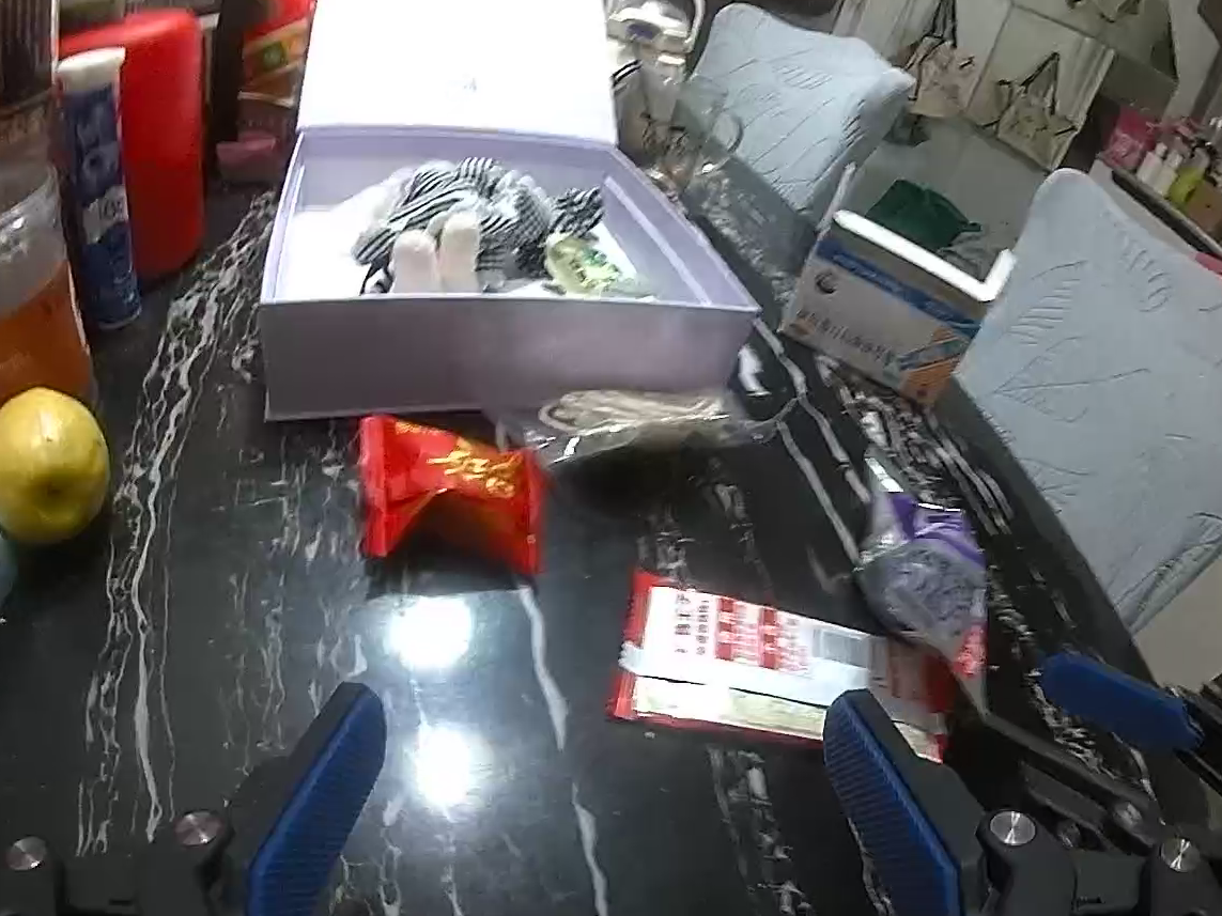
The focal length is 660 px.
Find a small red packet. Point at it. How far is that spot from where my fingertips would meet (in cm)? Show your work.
Where the fingertips would meet: at (595, 685), depth ~ 13.1 cm
Small red packet: at (479, 498), depth ~ 21.5 cm
Ahead = object depth - fingertip depth = 21.5 - 13.1 = 8.4 cm
Right of the fingertips ~ -3.9 cm
Down from the fingertips ~ -4.0 cm
Distance = sqrt(ahead**2 + right**2 + down**2) = sqrt(8.4**2 + (-3.9)**2 + (-4.0)**2) = 10.1 cm
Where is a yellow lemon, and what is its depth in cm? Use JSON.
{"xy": [45, 450], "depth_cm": 15.9}
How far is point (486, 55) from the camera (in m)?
0.380
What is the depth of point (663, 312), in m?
0.277
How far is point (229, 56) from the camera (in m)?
0.316
